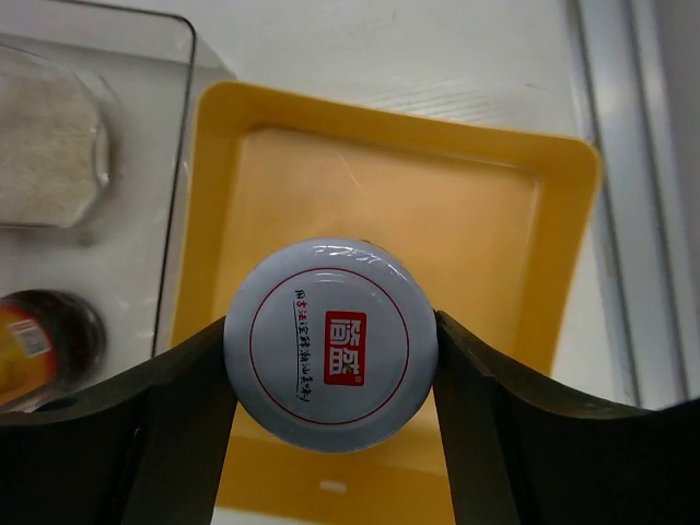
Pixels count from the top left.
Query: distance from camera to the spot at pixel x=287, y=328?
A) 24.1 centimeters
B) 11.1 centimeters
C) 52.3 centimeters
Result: B)
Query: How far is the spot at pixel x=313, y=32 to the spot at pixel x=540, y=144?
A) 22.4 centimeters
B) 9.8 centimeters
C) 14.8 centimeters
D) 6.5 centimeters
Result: C)
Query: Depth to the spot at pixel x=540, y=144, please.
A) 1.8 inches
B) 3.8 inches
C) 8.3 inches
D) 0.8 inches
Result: C)
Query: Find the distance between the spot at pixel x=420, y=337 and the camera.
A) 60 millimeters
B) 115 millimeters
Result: B)
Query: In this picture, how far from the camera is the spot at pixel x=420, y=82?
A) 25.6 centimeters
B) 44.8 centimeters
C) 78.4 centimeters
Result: A)
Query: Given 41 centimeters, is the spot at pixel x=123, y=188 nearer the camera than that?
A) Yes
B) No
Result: A)
